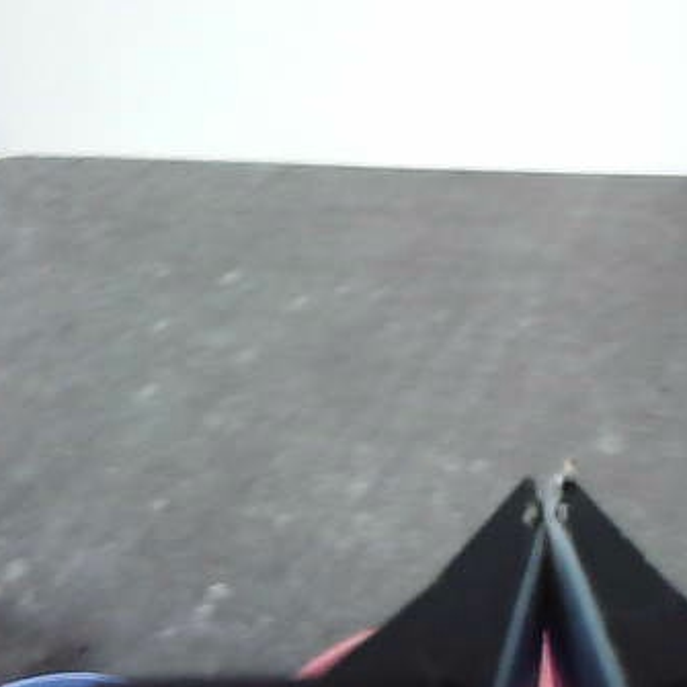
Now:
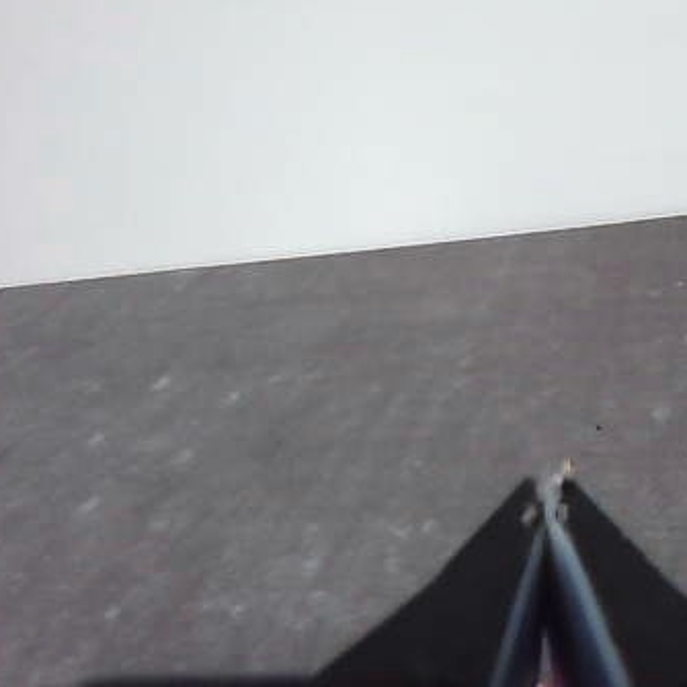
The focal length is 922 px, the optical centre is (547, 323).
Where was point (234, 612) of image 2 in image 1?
[279, 521]
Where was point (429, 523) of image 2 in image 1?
[479, 463]
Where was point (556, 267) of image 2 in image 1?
[638, 214]
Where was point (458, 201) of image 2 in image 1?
[545, 131]
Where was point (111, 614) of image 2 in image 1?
[159, 505]
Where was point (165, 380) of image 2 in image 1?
[232, 275]
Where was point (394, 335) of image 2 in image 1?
[465, 262]
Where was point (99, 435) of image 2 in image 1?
[163, 322]
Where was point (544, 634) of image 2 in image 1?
on the gripper
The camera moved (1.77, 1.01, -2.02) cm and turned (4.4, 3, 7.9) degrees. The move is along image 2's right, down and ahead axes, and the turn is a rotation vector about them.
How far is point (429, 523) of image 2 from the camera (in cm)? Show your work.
Match in image 1: (479, 463)
Lens distortion: small
Corrected for the turn = (479, 463) rotated by (-4.4, -3, -7.9) degrees = (454, 549)
Parallax in y = 549 - 523 = 26 px
Pixels from centre = 549 - 323 = 226 px
Depth = (focal length × move down - pixels from centre × move ahead) / parallax = (922 × 1.01 - 226 × (-2.02)) / 26 = (931.22 - (-456.52)) / 26 = 1387.74 / 26 = 53.4 cm
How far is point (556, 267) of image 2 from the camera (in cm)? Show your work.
Match in image 1: (638, 214)
Lens distortion: small
Corrected for the turn = (638, 214) rotated by (-4.4, -3, -7.9) degrees = (578, 277)
Parallax in x = 578 - 556 = 22 px
Pixels from centre = 578 - 547 = 31 px
Depth = (focal length × move right - pixels from centre × move ahead) / parallax = (922 × 1.77 - 31 × (-2.02)) / 22 = (1631.94 - (-62.62)) / 22 = 1694.56 / 22 = 77.0 cm
